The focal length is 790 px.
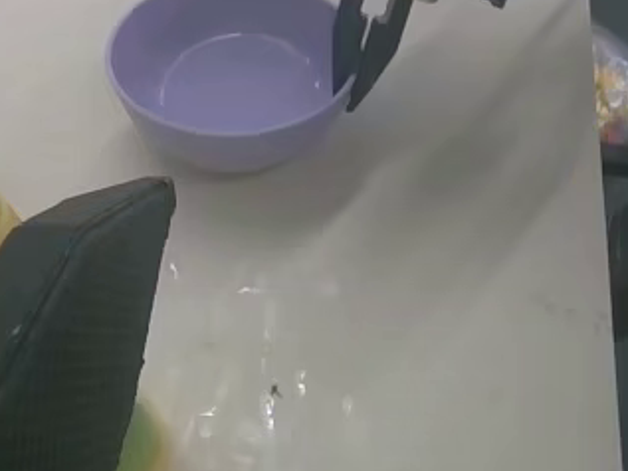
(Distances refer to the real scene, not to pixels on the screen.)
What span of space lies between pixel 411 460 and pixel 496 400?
0.046 m

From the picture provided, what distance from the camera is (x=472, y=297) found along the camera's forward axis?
0.371m

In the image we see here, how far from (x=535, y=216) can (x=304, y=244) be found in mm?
118

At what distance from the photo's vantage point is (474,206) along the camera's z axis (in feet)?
1.302

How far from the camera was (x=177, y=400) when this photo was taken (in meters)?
0.356

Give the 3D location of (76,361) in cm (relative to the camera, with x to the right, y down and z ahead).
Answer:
(-2.1, 1.1, 7.4)

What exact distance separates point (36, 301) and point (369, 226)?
329mm

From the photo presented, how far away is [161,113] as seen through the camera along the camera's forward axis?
1.346 feet

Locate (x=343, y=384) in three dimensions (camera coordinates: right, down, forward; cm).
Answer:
(1.3, 6.5, 35.2)

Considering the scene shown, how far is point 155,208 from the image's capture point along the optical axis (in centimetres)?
9.7

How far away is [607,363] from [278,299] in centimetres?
15.4

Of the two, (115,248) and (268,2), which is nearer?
(115,248)

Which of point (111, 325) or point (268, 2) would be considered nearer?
point (111, 325)

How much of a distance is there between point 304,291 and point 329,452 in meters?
0.076

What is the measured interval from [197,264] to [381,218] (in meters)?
0.093

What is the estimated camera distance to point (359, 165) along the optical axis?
41.3 centimetres

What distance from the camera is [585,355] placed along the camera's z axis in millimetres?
355

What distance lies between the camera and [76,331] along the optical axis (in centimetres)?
7.4

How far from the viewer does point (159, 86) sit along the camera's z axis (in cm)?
41.7

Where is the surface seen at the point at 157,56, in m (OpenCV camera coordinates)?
(-0.084, -0.096, 0.418)
